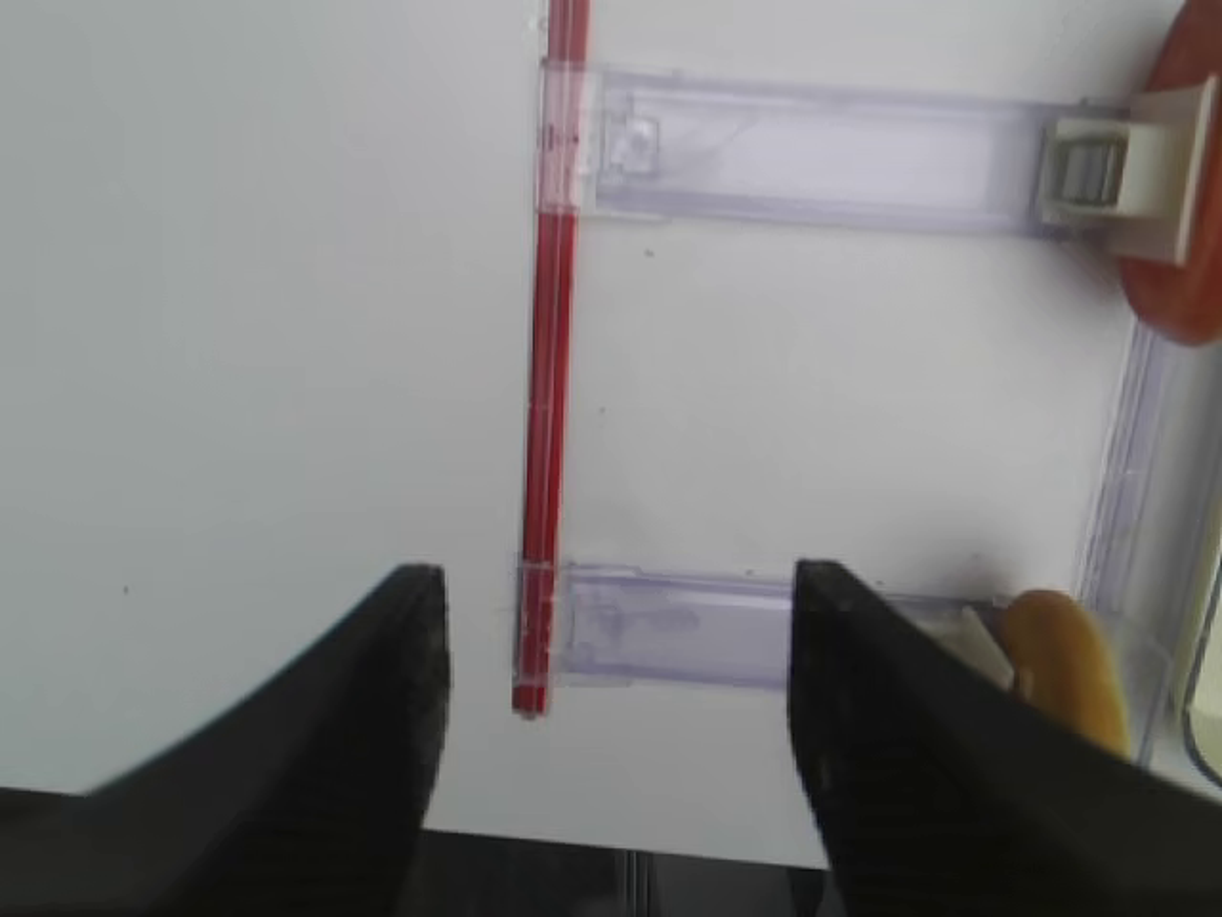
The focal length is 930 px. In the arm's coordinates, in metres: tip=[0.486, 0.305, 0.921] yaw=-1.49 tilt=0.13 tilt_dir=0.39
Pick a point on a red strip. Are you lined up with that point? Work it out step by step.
Red strip: pixel (541, 587)
Going straight down, the gripper lands at: (633, 380)
Gap right in the image: about -0.028 m
Gap up in the image: about -0.065 m
Image right, in the arm's axes = (cos(yaw), sin(yaw)) = (cos(-1.49), sin(-1.49)) = (0.081, -0.997)
Image up, in the arm's axes = (-sin(yaw), cos(yaw)) = (0.997, 0.081)
Move = gap right * image right + gap up * image up = -0.028 * (0.081, -0.997) + (-0.065) * (0.997, 0.081) = (-0.067, 0.023) m
New position = tip + move = (0.486, 0.305) + (-0.067, 0.023) = (0.419, 0.328) m
Distance to move = sqrt((-0.067)^2 + 0.023^2) = 0.071 m
Lined up (within 0.02 m)? 0.071 >= 0.02, so no
